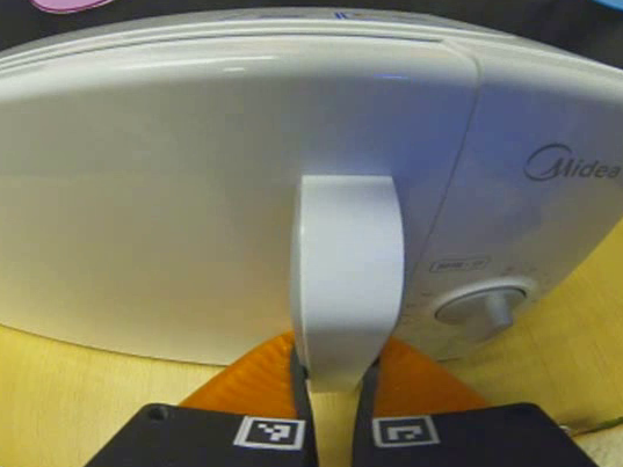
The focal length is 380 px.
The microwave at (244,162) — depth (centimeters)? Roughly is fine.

About 9 cm.

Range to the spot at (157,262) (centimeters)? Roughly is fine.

About 12 cm.

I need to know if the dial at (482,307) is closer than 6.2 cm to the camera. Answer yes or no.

No.

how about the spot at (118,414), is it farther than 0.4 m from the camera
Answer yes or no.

No.

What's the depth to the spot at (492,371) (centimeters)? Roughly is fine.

About 24 cm.

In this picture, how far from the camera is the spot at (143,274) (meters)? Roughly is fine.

About 0.13 m.

